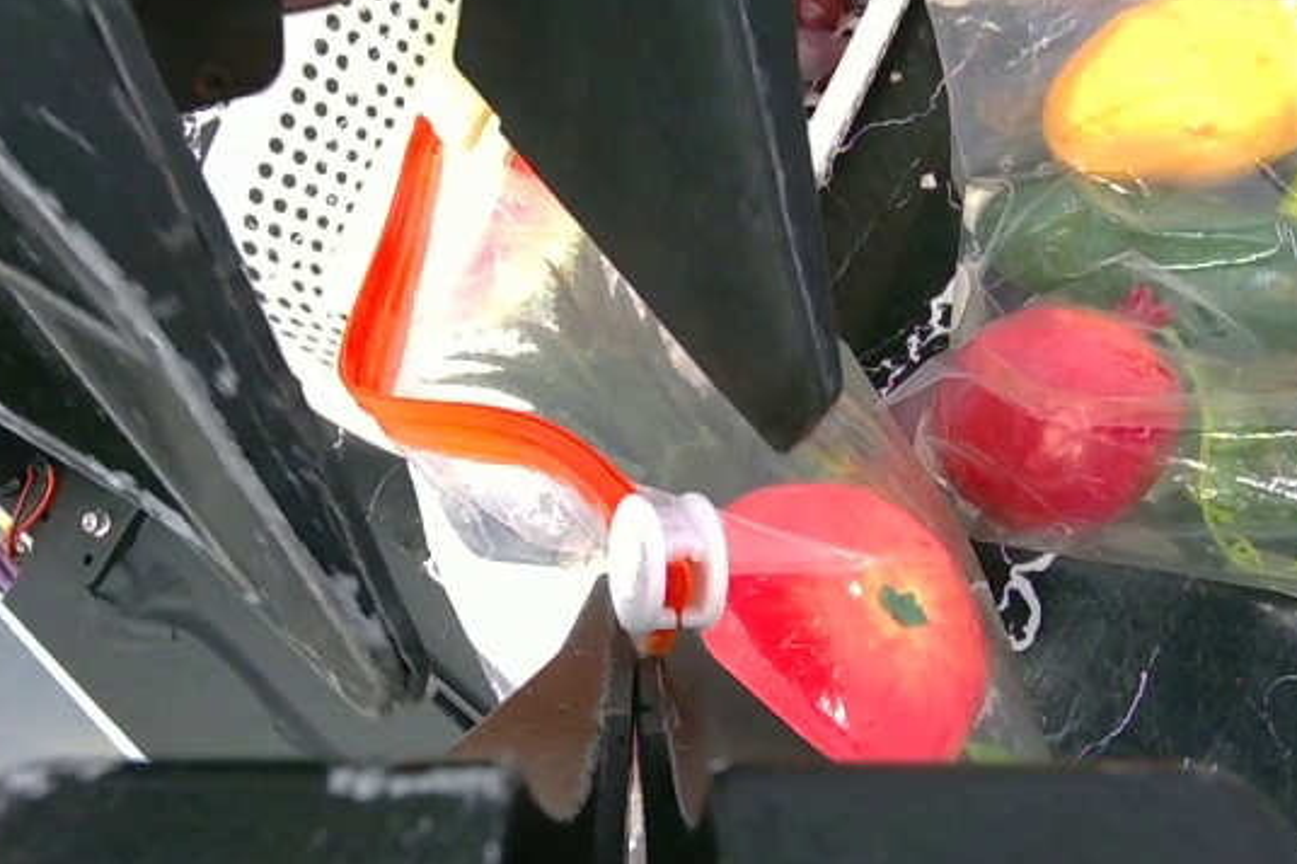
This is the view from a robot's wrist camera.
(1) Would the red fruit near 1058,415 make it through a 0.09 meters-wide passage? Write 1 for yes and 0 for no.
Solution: 1
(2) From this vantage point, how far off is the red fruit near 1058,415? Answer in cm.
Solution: It's roughly 27.7 centimeters from the lens.
